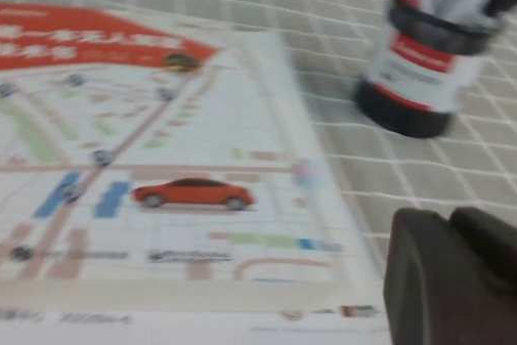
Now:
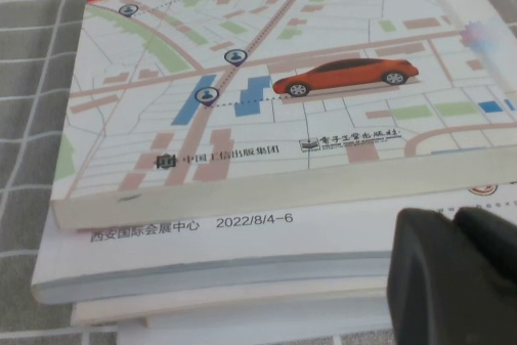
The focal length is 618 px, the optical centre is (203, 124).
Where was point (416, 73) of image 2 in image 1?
[253, 202]
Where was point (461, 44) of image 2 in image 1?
[293, 182]
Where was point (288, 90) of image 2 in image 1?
[144, 199]
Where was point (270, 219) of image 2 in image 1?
[111, 320]
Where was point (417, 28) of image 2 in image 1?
[260, 159]
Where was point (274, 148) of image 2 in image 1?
[124, 255]
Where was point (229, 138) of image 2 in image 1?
[85, 239]
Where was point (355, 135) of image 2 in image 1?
[195, 253]
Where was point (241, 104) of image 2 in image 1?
[100, 207]
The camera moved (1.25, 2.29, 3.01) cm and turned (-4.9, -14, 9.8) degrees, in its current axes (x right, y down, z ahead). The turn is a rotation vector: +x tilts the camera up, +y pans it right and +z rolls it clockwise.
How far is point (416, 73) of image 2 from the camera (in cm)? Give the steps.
In image 1: (253, 202)
Lens distortion: small
Corrected for the turn = (253, 202) rotated by (4.9, 14, -9.8) degrees = (419, 128)
Parallax in y = 128 − 73 = 55 px
Pixels from centre = 128 − 124 = 4 px
Depth = (focal length × move down − pixels from centre × move ahead) ÷ parallax = (618 × 2.29 − 4 × 3.01) ÷ 55 = (1415.22 − 12.04) ÷ 55 = 1403.18 ÷ 55 = 25.5 cm
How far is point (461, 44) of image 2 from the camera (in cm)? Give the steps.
In image 1: (293, 182)
Lens distortion: small
Corrected for the turn = (293, 182) rotated by (4.9, 14, -9.8) degrees = (460, 100)
Parallax in y = 100 − 44 = 56 px
Pixels from centre = 100 − 124 = -24 px
Depth = (focal length × move down − pixels from centre × move ahead) ÷ parallax = (618 × 2.29 − (-24) × 3.01) ÷ 56 = (1415.22 − (-72.24)) ÷ 56 = 1487.46 ÷ 56 = 26.6 cm
